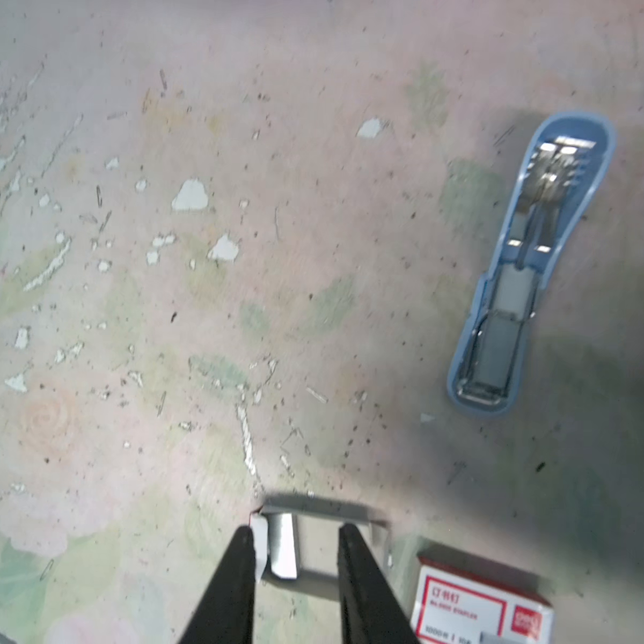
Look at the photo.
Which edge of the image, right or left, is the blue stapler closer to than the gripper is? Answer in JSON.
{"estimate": "right"}

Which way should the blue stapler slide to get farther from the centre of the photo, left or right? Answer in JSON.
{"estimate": "right"}

